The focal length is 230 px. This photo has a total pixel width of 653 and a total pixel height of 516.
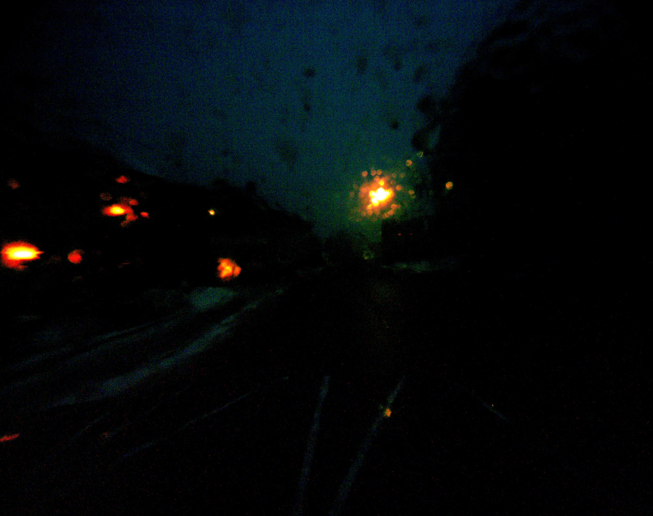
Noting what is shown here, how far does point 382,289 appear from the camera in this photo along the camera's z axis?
11490 mm

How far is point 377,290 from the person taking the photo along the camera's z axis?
36.9 ft

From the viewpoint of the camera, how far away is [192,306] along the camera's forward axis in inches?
330

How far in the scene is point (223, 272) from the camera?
16229 mm

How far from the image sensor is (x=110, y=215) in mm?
12606

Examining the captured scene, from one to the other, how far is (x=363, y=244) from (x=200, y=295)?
6649 centimetres

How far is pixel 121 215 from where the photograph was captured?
44.1 ft

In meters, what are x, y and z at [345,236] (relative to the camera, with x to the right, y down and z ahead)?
(5.37, -7.01, 68.10)

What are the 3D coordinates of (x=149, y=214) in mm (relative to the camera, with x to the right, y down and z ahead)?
(-10247, -2632, 13152)

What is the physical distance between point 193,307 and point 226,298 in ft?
3.89

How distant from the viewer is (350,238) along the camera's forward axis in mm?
67639

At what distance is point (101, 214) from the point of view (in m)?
12.0

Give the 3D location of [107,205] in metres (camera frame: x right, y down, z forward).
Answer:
(-12.27, -3.06, 12.80)

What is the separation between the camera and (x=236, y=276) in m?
17.4

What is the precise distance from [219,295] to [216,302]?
0.64m

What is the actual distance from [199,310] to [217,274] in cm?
917
